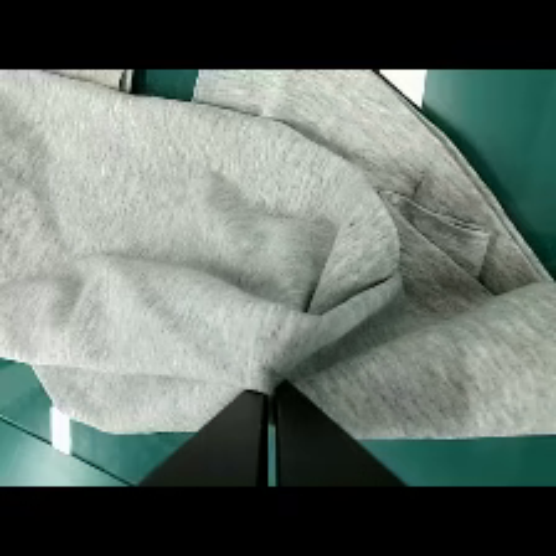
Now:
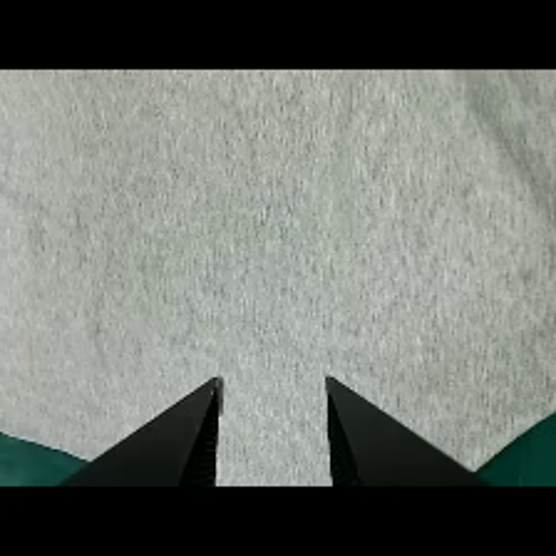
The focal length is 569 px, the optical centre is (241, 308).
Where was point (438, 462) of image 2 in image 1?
on the gripper
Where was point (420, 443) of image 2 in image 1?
on the gripper
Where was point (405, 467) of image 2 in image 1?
on the gripper
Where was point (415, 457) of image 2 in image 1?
on the gripper
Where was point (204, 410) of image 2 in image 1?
on the gripper
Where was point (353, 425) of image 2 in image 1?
on the gripper
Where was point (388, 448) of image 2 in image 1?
on the gripper
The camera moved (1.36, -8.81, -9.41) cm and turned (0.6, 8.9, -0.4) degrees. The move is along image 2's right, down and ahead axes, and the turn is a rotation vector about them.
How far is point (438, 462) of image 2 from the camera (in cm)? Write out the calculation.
In image 1: it moves with the camera, so can't triangulate
Depth ≈ 11.5 cm
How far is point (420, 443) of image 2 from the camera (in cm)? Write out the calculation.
In image 1: it moves with the camera, so can't triangulate
Depth ≈ 12.5 cm
